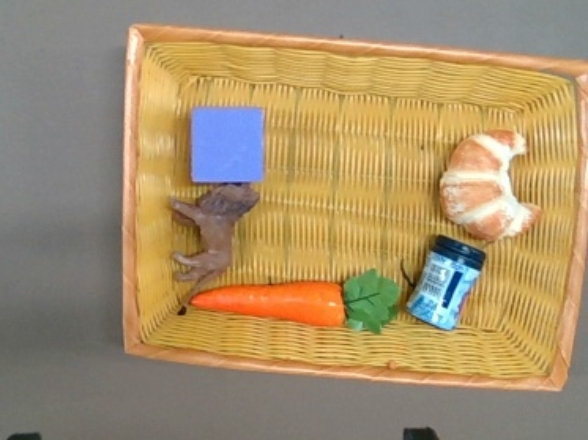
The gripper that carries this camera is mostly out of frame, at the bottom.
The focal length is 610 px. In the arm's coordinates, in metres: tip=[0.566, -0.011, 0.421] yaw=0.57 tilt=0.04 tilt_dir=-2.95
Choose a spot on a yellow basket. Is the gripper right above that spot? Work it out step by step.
Yellow basket: at (358, 49)
Spot straight below the gripper: (266, 234)
Offset right in the picture ≈ 0.079 m
Offset up in the picture ≈ 0.160 m
Picture right, in the arm's axes = (cos(yaw), sin(yaw)) = (cos(0.57), sin(0.57)) = (0.842, 0.540)
Picture up, in the arm's axes = (-sin(yaw), cos(yaw)) = (-0.540, 0.842)
Move = offset right · picture right + offset up · picture up = 0.079 · (0.842, 0.540) + 0.160 · (-0.540, 0.842) = (-0.020, 0.177) m
Goal = tip + move = (0.566, -0.011) + (-0.020, 0.177) = (0.546, 0.166) m
Length of the move = √((-0.020)² + 0.177²) = 0.178 m
Lined up (within 0.02 m)? 0.178 ≥ 0.02, so no
